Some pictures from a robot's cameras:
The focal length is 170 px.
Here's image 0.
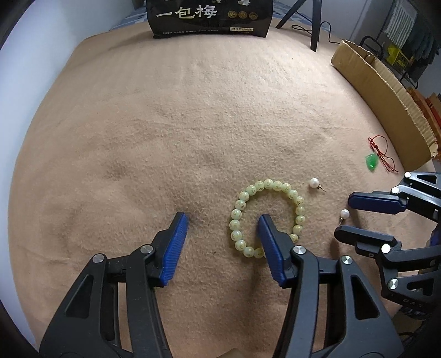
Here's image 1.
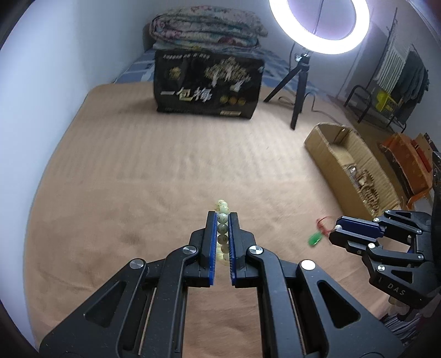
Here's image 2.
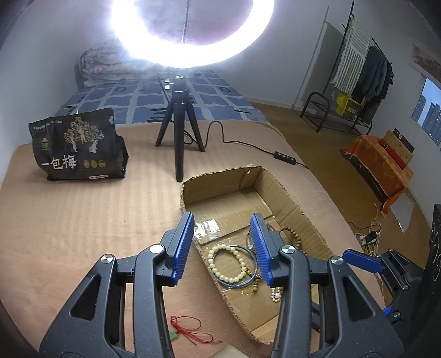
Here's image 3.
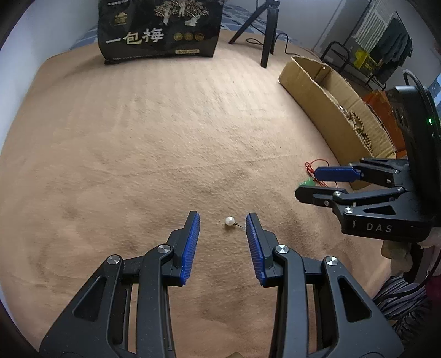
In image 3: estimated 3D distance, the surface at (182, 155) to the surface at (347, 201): 16.2 cm
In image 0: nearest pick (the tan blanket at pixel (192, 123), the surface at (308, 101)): The tan blanket at pixel (192, 123)
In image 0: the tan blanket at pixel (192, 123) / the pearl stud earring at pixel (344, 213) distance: 15.9 cm
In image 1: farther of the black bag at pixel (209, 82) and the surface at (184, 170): The black bag at pixel (209, 82)
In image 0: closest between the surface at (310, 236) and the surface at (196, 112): The surface at (310, 236)
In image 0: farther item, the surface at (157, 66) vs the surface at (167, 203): The surface at (157, 66)
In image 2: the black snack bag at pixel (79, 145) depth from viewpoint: 23.9 cm
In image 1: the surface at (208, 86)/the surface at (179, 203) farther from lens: The surface at (208, 86)
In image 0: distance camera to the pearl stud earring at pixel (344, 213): 11.8 cm
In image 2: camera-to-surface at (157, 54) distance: 20.6 cm
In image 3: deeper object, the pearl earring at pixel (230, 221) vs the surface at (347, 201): The pearl earring at pixel (230, 221)
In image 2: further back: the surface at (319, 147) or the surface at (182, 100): The surface at (319, 147)
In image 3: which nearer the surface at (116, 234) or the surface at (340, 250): The surface at (116, 234)
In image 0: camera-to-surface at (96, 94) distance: 16.4 cm
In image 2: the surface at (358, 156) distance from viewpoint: 121.3 cm
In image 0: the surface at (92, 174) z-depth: 12.3 cm
